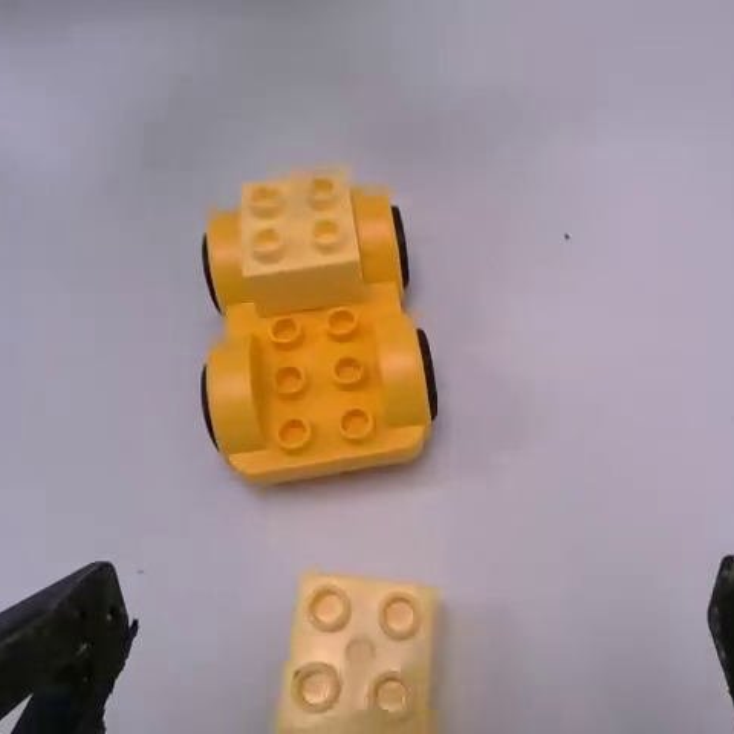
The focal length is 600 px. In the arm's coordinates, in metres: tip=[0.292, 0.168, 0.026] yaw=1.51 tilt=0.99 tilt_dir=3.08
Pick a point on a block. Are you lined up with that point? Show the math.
Block: at (357, 672)
Going straight down, the gripper lands at: (421, 632)
Gap right in the picture ≈ -0.015 m
Gap up in the picture ≈ -0.008 m
Picture right, in the arm's axes = (cos(yaw), sin(yaw)) = (cos(1.51), sin(1.51)) = (0.061, 0.998)
Picture up, in the arm's axes = (-sin(yaw), cos(yaw)) = (-0.998, 0.061)
Move = gap right × picture right + gap up × picture up = -0.015 × (0.061, 0.998) + (-0.008) × (-0.998, 0.061) = (0.007, -0.015) m
Goal = tip + move = (0.292, 0.168) + (0.007, -0.015) = (0.299, 0.153) m
Length of the move = √(0.007² + (-0.015)²) = 0.017 m
Lined up (within 0.02 m)? 0.017 < 0.02, so yes
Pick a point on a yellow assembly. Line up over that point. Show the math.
Yellow assembly: at (318, 386)
Going straight down, the gripper lands at: (421, 632)
Gap right in the picture ≈ -0.027 m
Gap up in the picture ≈ 0.062 m
Picture right, in the arm's axes = (cos(yaw), sin(yaw)) = (cos(1.51), sin(1.51)) = (0.061, 0.998)
Picture up, in the arm's axes = (-sin(yaw), cos(yaw)) = (-0.998, 0.061)
Move = gap right × picture right + gap up × picture up = -0.027 × (0.061, 0.998) + 0.062 × (-0.998, 0.061) = (-0.064, -0.023) m
Goal = tip + move = (0.292, 0.168) + (-0.064, -0.023) = (0.228, 0.145) m
Length of the move = √((-0.064)² + (-0.023)²) = 0.068 m
Already lined up (within 0.02 m)? 0.068 ≥ 0.02, so no
